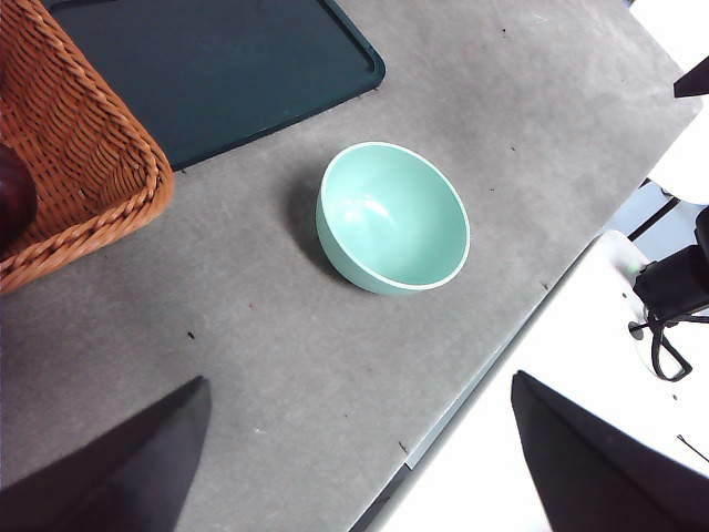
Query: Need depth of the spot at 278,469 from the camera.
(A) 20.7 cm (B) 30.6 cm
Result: (B) 30.6 cm
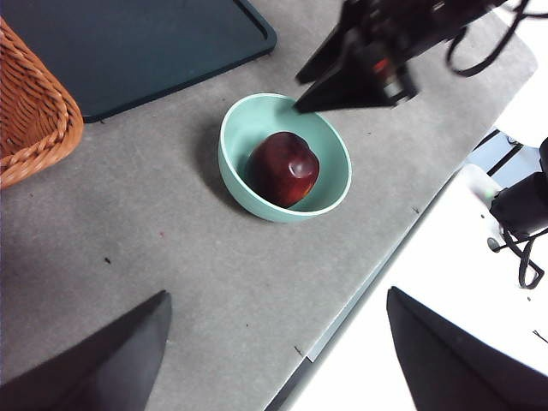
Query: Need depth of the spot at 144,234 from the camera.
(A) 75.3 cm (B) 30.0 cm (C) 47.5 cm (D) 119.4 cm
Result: (B) 30.0 cm
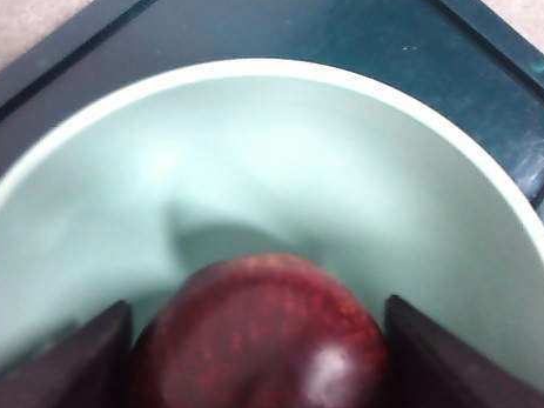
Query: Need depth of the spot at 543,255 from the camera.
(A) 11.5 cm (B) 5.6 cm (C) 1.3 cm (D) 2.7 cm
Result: (A) 11.5 cm
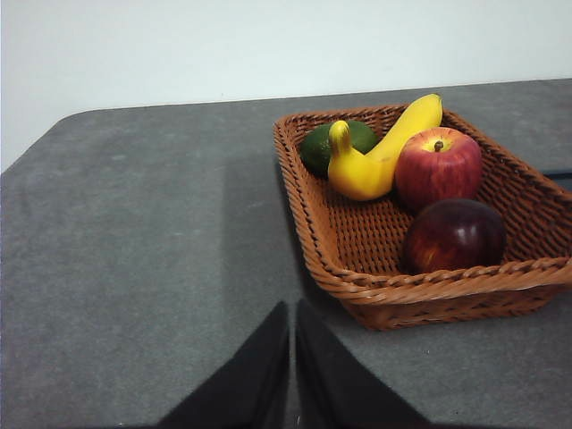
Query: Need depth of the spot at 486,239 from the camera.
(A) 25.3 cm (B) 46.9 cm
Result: (A) 25.3 cm
